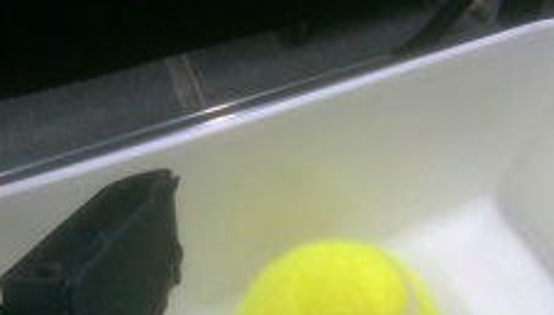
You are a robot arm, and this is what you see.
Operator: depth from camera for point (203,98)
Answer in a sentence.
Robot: The distance between the lens and point (203,98) is 128.8 centimetres.
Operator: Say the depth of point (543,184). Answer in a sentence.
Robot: As far as I can tell, point (543,184) is 21.3 centimetres from the camera.
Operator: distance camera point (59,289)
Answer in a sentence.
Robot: The range from the camera to point (59,289) is 6.4 centimetres.
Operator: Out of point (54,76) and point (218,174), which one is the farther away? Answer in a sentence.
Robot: Comparing point (54,76) with point (218,174), the object at greater depth is point (54,76).
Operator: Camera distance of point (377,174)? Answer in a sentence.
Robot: The depth of point (377,174) is 18.9 centimetres.
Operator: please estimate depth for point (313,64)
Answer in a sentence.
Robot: The z-distance from the camera to point (313,64) is 134.2 centimetres.
